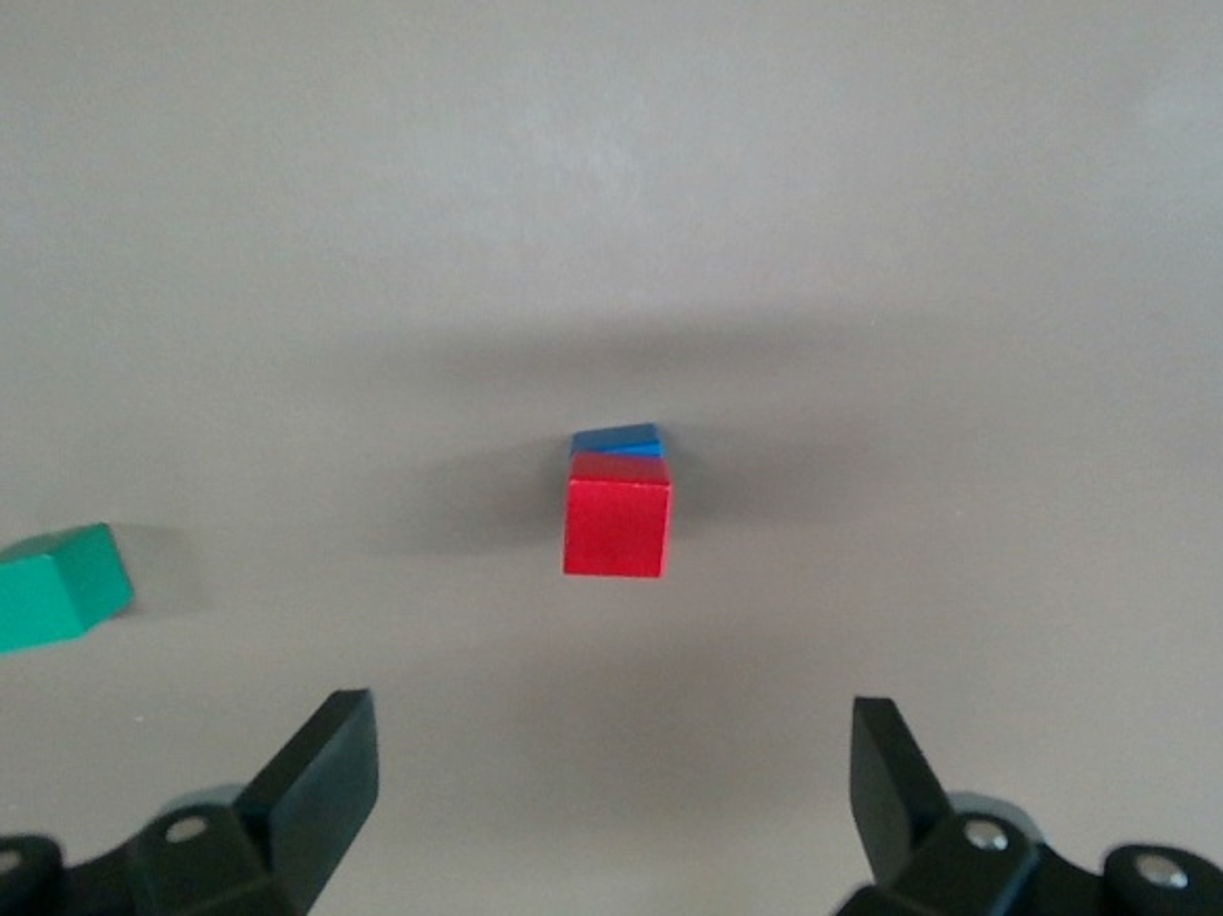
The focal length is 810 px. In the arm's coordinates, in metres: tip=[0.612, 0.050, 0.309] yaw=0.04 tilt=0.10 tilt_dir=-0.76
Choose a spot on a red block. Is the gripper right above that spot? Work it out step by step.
Red block: pixel (619, 496)
Going straight down, the gripper lands at: (613, 422)
Offset right in the picture ≈ 0.002 m
Offset up in the picture ≈ -0.018 m
Picture right, in the arm's axes = (cos(yaw), sin(yaw)) = (cos(0.04), sin(0.04)) = (0.999, 0.040)
Picture up, in the arm's axes = (-sin(yaw), cos(yaw)) = (-0.040, 0.999)
Move = offset right × picture right + offset up × picture up = 0.002 × (0.999, 0.040) + (-0.018) × (-0.040, 0.999) = (0.003, -0.018) m
Target = tip + move = (0.612, 0.050) + (0.003, -0.018) = (0.615, 0.032) m
Length of the move = √(0.003² + (-0.018)²) = 0.018 m
Lined up (within 0.02 m)? 0.018 < 0.02, so yes
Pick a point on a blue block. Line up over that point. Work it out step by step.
Blue block: pixel (630, 440)
Going straight down, the gripper lands at: (613, 422)
Offset right in the picture ≈ 0.009 m
Offset up in the picture ≈ -0.004 m
Picture right, in the arm's axes = (cos(yaw), sin(yaw)) = (cos(0.04), sin(0.04)) = (0.999, 0.040)
Picture up, in the arm's axes = (-sin(yaw), cos(yaw)) = (-0.040, 0.999)
Move = offset right × picture right + offset up × picture up = 0.009 × (0.999, 0.040) + (-0.004) × (-0.040, 0.999) = (0.009, -0.004) m
Target = tip + move = (0.612, 0.050) + (0.009, -0.004) = (0.621, 0.046) m
Length of the move = √(0.009² + (-0.004)²) = 0.010 m
Lined up already (within 0.02 m)? 0.010 < 0.02, so yes
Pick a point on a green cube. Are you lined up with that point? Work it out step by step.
Green cube: pixel (63, 580)
Going straight down, the gripper lands at: (613, 422)
Offset right in the picture ≈ -0.291 m
Offset up in the picture ≈ -0.070 m
Picture right, in the arm's axes = (cos(yaw), sin(yaw)) = (cos(0.04), sin(0.04)) = (0.999, 0.040)
Picture up, in the arm's axes = (-sin(yaw), cos(yaw)) = (-0.040, 0.999)
Move = offset right × picture right + offset up × picture up = -0.291 × (0.999, 0.040) + (-0.070) × (-0.040, 0.999) = (-0.288, -0.082) m
Target = tip + move = (0.612, 0.050) + (-0.288, -0.082) = (0.324, -0.032) m
Length of the move = √((-0.288)² + (-0.082)²) = 0.299 m
Lined up (within 0.02 m)? 0.299 ≥ 0.02, so no
